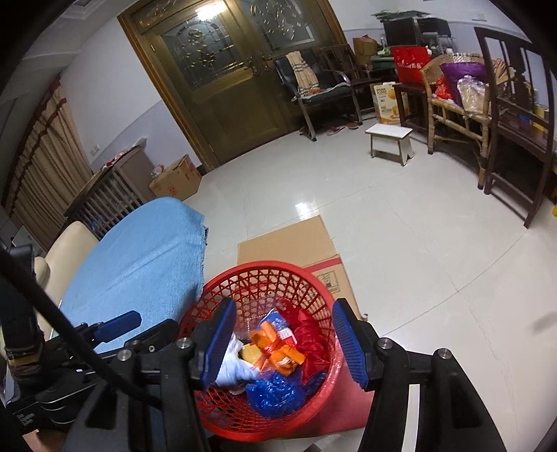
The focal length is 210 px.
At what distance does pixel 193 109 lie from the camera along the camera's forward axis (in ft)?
6.508

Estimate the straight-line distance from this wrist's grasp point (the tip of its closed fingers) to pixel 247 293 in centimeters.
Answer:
22.6

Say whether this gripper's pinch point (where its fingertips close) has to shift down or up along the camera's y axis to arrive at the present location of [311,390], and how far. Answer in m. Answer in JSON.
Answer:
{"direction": "down", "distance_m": 0.147}

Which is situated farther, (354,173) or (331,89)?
(331,89)

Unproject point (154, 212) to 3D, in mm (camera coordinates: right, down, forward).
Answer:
(-366, -92, 532)

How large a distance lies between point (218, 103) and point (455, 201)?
247.7 cm

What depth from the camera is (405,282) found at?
2.486 feet

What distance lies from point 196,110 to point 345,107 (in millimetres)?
1761

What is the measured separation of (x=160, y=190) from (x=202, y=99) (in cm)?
116.0

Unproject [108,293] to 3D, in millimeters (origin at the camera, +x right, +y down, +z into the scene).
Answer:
(-388, 110, 355)

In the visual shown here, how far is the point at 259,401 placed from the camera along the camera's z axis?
20.9cm

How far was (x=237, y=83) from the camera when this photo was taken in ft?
6.210

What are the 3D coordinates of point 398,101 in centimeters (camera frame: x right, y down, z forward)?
(94.4, -116.2, 124.9)

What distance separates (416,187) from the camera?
1.069 m

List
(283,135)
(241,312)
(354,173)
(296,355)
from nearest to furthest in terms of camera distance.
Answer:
(296,355) → (241,312) → (354,173) → (283,135)

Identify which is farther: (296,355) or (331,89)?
(331,89)

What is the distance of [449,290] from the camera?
64.4cm

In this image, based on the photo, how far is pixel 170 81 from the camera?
166.1cm

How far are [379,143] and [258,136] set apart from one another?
1.613 m

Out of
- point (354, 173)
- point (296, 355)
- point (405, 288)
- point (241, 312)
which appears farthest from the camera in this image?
point (354, 173)

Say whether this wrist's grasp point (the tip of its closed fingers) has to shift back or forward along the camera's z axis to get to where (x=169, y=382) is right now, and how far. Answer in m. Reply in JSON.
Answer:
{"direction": "back", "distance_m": 0.076}

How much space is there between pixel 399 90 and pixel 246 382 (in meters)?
1.924

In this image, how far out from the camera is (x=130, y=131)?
1858 millimetres

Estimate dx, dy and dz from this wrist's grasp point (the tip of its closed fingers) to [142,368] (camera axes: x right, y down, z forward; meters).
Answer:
(-0.059, 0.015, -0.066)

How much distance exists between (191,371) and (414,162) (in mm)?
1633

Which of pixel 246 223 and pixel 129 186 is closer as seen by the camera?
pixel 246 223

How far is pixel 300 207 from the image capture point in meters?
1.330
